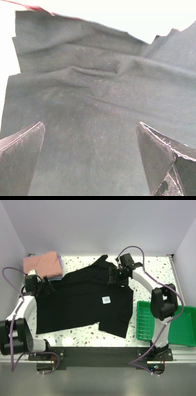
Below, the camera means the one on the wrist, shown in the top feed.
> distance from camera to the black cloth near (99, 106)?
It's about 24 cm away.
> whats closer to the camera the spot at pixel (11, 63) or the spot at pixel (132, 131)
The spot at pixel (11, 63) is nearer the lens.
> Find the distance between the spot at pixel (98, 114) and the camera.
24 cm, roughly.
